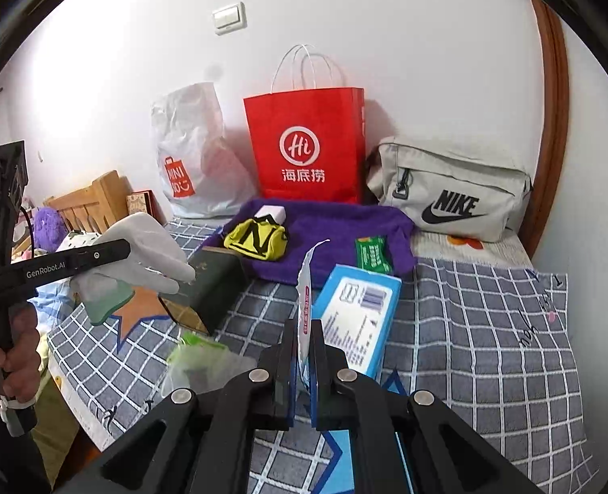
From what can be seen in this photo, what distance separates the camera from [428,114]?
0.458m

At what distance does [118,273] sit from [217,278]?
0.512 feet

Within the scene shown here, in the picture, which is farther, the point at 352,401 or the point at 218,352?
the point at 218,352

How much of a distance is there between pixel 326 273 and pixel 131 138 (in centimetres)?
89.5

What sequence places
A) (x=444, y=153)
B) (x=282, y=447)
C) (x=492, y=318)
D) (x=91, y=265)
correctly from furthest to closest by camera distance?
(x=444, y=153)
(x=492, y=318)
(x=282, y=447)
(x=91, y=265)

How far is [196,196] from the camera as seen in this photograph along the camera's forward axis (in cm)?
52.9

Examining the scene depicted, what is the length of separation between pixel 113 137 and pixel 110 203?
0.913ft

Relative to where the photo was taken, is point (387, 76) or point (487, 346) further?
point (387, 76)

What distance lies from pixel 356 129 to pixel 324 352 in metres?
0.447

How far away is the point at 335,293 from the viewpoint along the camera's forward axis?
283 mm

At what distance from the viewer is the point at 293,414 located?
0.218 feet

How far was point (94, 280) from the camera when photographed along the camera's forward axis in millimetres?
157

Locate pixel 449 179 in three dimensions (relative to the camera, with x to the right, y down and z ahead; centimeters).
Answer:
(27.6, -13.3, 40.3)

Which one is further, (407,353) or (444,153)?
(444,153)

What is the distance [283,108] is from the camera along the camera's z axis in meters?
0.439

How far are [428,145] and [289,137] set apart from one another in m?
0.278

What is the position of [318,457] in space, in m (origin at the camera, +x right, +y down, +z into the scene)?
(0.015, 0.204, 0.177)

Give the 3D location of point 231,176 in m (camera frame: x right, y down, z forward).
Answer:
(-0.164, -0.163, 0.536)

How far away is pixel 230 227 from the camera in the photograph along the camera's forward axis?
1.575ft

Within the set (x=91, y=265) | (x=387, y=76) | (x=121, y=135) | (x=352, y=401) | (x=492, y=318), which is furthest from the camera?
(x=121, y=135)

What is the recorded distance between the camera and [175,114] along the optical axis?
41.3 cm

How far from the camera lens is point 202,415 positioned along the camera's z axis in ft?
0.196
